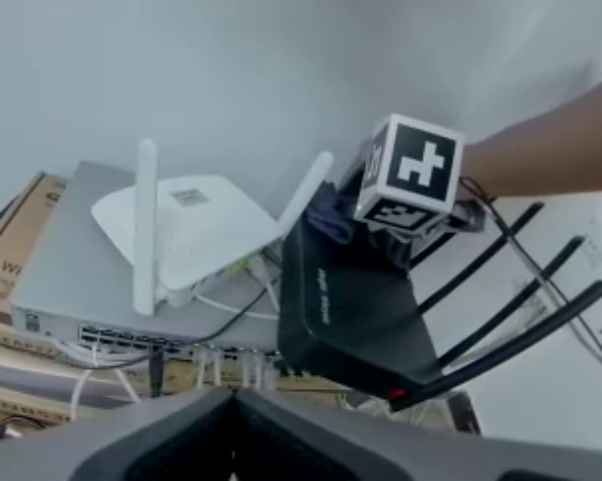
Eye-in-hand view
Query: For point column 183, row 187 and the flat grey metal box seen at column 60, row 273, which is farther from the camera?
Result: Point column 183, row 187 sits farther back.
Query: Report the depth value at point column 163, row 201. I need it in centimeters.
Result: Approximately 25.7cm.
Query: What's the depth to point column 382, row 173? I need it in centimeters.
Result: Maybe 23.3cm.
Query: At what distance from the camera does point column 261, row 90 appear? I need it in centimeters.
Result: 34.3cm or so.
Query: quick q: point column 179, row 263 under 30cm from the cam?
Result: Yes.
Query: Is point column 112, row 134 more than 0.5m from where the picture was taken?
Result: No.
